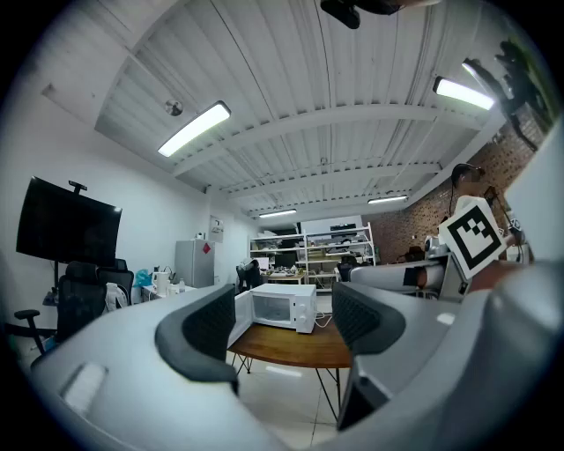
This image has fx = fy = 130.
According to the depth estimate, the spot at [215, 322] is 5.8 cm from the camera.
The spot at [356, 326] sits 5.4 cm from the camera.
